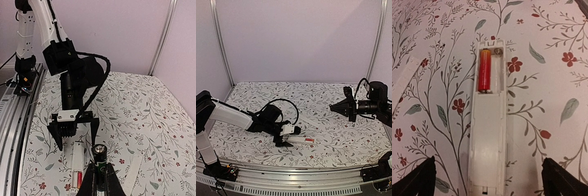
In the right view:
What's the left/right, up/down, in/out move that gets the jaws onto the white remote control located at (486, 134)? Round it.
Go 0 centimetres left, 1 centimetre up and 2 centimetres forward.
